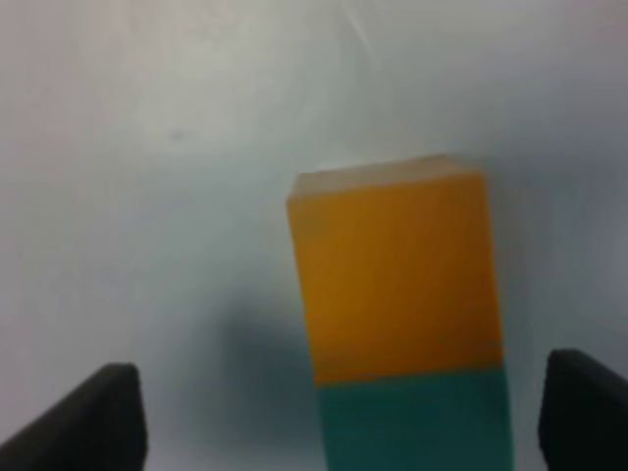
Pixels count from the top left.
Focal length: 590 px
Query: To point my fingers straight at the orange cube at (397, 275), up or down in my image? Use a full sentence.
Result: The gripper, to aim squarely at the orange cube at (397, 275), must move in the image up.
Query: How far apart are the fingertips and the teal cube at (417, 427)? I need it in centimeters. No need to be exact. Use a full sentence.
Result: The distance from the fingertips to the teal cube at (417, 427) is 2 cm.
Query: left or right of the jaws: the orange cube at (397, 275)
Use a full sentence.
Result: The side of the gripper that the orange cube at (397, 275) is on is the right.
